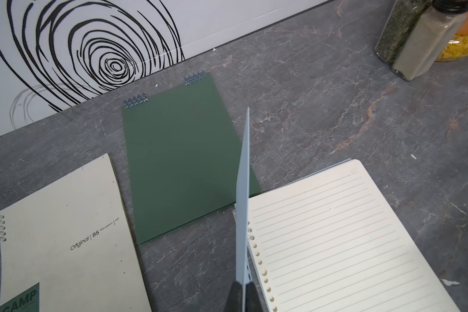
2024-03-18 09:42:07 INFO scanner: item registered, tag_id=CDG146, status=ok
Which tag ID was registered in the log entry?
CDG146

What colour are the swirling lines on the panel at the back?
Black

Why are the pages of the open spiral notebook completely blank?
They aren't blank; the open page is printed with ruled lines.

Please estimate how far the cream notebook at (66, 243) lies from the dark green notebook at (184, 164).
195 millimetres.

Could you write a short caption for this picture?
Several notebooks lie on a grey marbled surface, with jars at the back and a patterned panel behind.

